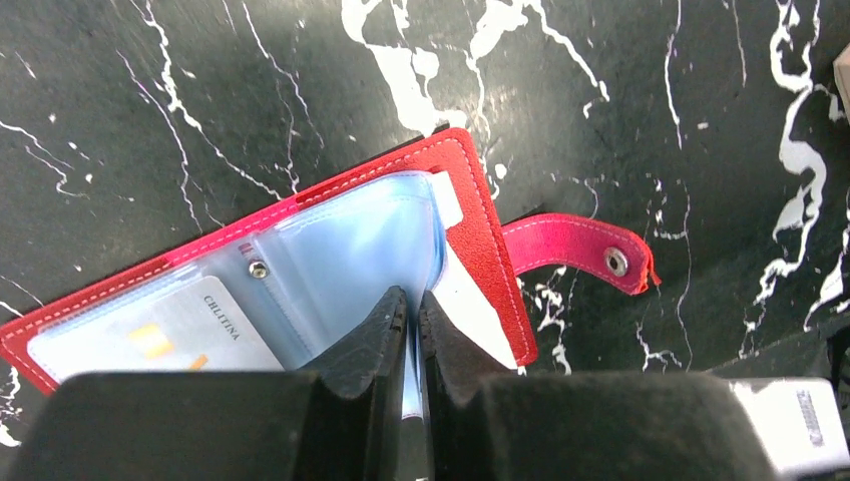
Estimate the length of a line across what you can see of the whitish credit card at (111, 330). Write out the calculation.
Physical size ~ 6.4 cm
Endpoints: (37, 334), (249, 323)
Size in pixels = sqrt((249 - 37)**2 + (334 - 323)**2) = 212 px
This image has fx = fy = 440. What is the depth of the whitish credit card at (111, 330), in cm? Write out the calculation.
Distance = focal length * physical size / size in pixels = 440 * 6.4 / 212 = 13.3 cm
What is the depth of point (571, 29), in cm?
13.3
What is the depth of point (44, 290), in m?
0.130
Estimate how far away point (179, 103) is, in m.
0.118
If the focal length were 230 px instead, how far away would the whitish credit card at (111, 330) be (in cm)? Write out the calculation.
Distance = focal length * physical size / size in pixels = 230 * 6.4 / 212 = 6.9 cm
